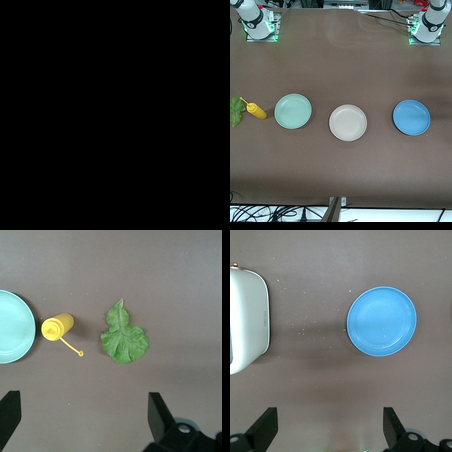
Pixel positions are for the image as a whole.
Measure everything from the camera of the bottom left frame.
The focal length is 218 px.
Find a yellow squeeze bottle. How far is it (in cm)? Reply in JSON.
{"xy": [58, 327], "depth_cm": 43.8}
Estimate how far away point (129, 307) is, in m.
0.58
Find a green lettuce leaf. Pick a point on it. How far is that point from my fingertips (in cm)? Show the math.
Where the fingertips would meet: at (86, 397), depth ~ 16.4 cm
Green lettuce leaf: at (124, 338), depth ~ 57.6 cm
Ahead = object depth - fingertip depth = 57.6 - 16.4 = 41.2 cm
Right of the fingertips ~ 7.3 cm
Down from the fingertips ~ -0.5 cm
Total distance = sqrt(ahead**2 + right**2 + down**2) = sqrt(41.2**2 + 7.3**2 + (-0.5)**2) = 41.8 cm
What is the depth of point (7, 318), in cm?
58.7
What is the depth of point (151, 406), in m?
0.14
